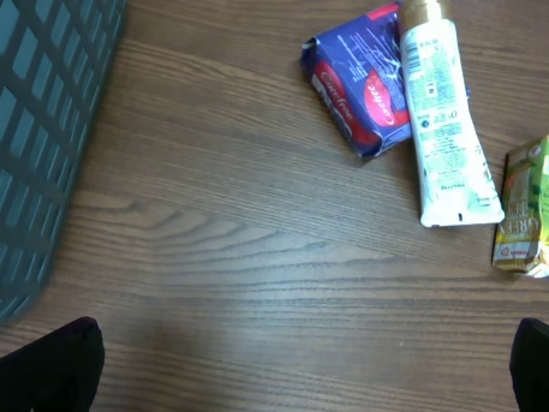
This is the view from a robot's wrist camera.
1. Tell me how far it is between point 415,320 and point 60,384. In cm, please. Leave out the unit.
34.5
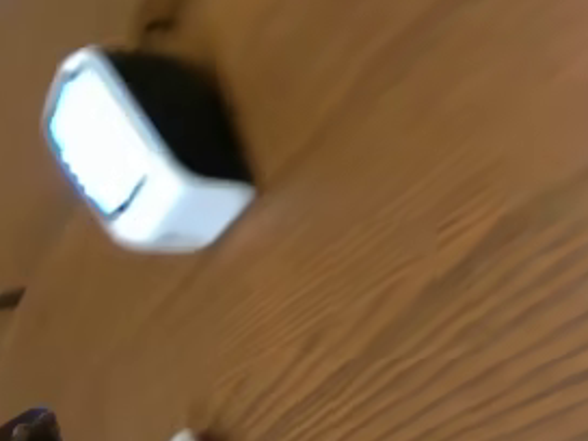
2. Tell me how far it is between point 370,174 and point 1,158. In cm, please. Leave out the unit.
42.4
